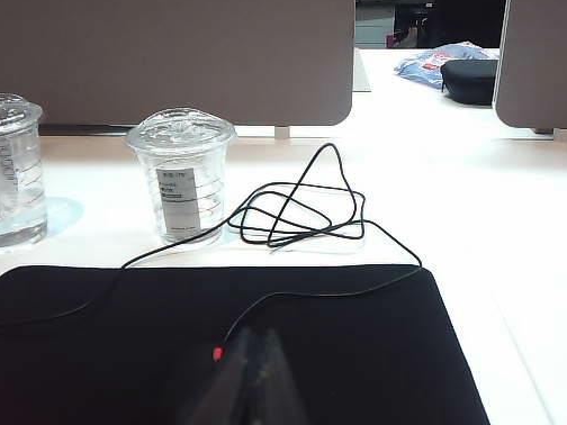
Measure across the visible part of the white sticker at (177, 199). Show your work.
Real size ~ 3.1 cm
Opposite edges: (161, 201), (196, 197)
Size in pixels = sqrt((196 - 161)**2 + (201 - 197)**2) = 35 px
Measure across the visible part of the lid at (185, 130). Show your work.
Real size ~ 9.3 cm
Opposite edges: (129, 130), (233, 130)
Size in pixels = 233 - 129 = 104 px
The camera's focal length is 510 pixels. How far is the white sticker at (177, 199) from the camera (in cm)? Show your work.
Depth = focal length * real size / size in pixels = 510 * 3.1 / 35 = 45.2 cm
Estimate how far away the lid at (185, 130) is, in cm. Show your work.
Depth = focal length * real size / size in pixels = 510 * 9.3 / 104 = 45.6 cm
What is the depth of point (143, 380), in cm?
32.2
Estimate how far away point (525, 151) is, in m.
0.709
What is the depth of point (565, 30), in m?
0.674
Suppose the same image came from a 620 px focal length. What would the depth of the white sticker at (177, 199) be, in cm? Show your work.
Depth = focal length * real size / size in pixels = 620 * 3.1 / 35 = 54.9 cm
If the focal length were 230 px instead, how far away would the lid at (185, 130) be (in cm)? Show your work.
Depth = focal length * real size / size in pixels = 230 * 9.3 / 104 = 20.6 cm
